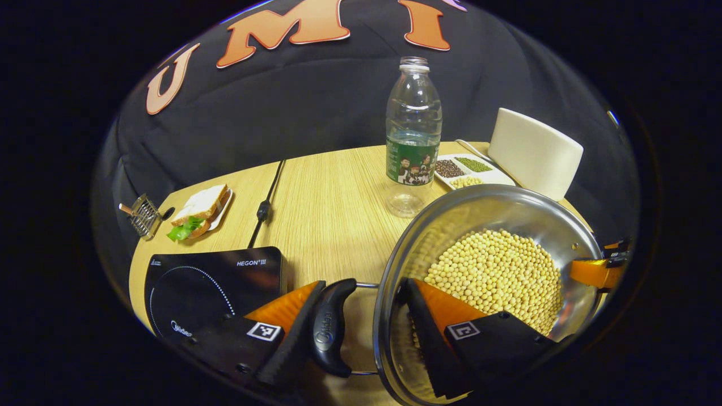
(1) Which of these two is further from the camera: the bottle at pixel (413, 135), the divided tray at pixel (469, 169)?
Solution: the divided tray
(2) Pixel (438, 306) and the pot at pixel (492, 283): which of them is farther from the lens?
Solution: the pot at pixel (492, 283)
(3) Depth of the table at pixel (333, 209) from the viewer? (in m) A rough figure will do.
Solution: 0.25m
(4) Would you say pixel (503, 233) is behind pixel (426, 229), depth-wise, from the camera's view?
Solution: yes
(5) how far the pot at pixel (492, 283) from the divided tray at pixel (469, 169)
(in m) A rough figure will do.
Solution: 0.23m
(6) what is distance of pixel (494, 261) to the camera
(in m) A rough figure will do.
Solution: 0.14m
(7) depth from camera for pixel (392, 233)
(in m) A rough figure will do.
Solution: 0.21m
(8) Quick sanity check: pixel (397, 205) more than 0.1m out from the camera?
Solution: yes
